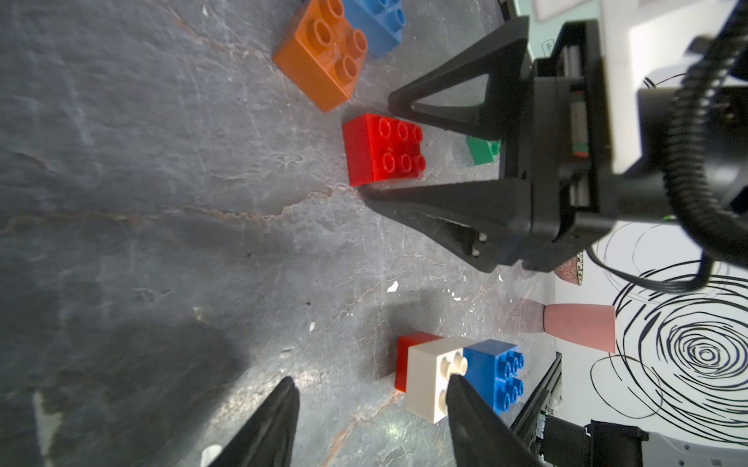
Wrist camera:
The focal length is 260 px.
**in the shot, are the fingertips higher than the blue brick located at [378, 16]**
No.

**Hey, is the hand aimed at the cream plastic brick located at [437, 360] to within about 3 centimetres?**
no

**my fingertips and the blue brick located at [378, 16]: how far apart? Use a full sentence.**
Distance from the claw tips to the blue brick located at [378, 16] is estimated at 16.4 centimetres.

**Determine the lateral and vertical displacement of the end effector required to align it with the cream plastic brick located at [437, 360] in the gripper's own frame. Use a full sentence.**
The sideways and vertical offset from the gripper's axis to the cream plastic brick located at [437, 360] is 3.5 centimetres to the right and 2.9 centimetres down.

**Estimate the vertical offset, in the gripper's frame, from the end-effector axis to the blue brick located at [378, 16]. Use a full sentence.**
For the arm to point straight at the blue brick located at [378, 16], its up/down shift in the tool frame is 12.3 centimetres up.

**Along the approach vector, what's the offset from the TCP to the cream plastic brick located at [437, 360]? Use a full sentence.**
The approach-axis offset between the TCP and the cream plastic brick located at [437, 360] is 3.3 centimetres.

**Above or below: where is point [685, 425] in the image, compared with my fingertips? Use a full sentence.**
Point [685, 425] appears below the fingertips in the image.

